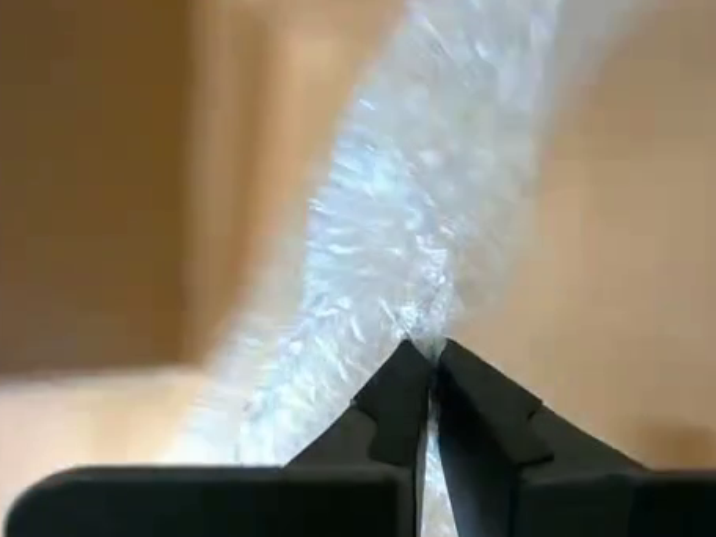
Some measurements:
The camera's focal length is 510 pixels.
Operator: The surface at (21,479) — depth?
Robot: 32.2 centimetres.
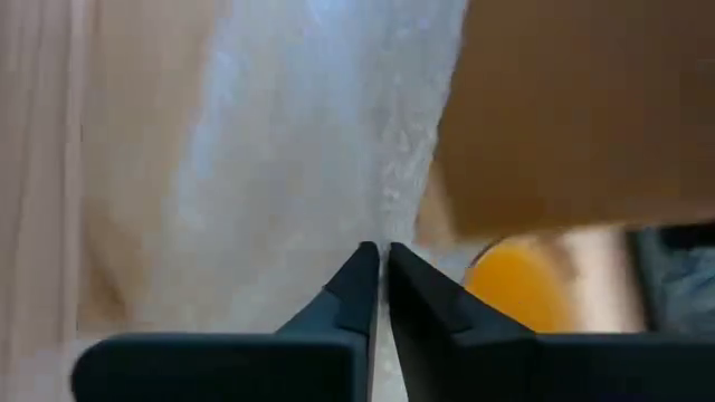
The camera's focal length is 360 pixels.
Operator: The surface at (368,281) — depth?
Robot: 7.7 centimetres.
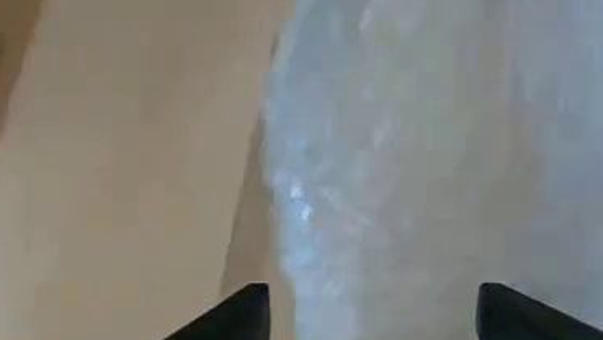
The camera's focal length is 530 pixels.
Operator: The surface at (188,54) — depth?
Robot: 21.6 centimetres.
